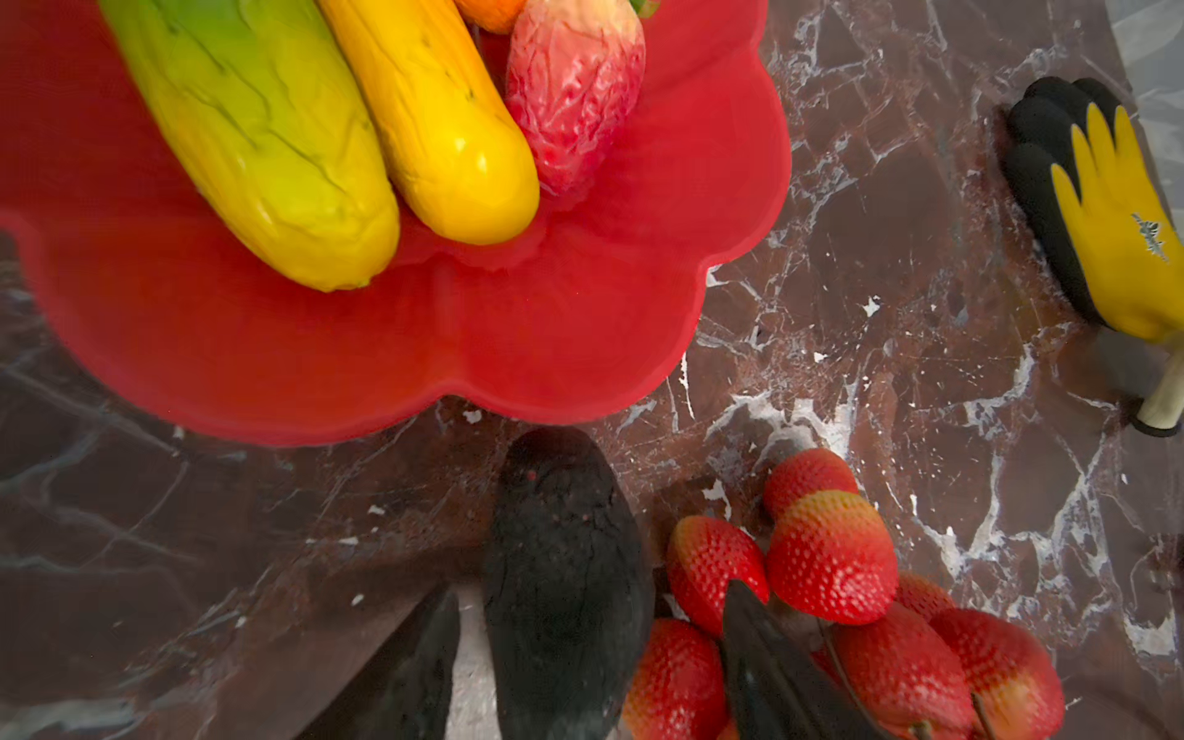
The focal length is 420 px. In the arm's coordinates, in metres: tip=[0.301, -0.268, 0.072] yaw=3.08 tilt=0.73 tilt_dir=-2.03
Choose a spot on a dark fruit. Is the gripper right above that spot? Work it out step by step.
Dark fruit: at (563, 563)
Spot straight below the gripper: (565, 588)
Error right in the picture ≈ 0.000 m
Error up in the picture ≈ 0.005 m
Picture right, in the arm's axes = (cos(yaw), sin(yaw)) = (cos(3.08), sin(3.08)) = (-0.998, 0.062)
Picture up, in the arm's axes = (-sin(yaw), cos(yaw)) = (-0.062, -0.998)
Move = error right × picture right + error up × picture up = 0.000 × (-0.998, 0.062) + 0.005 × (-0.062, -0.998) = (0.000, -0.005) m
Goal = tip + move = (0.301, -0.268) + (0.000, -0.005) = (0.301, -0.273) m
Length of the move = √(0.000² + (-0.005)²) = 0.005 m
Lined up (within 0.02 m)? 0.005 < 0.02, so yes
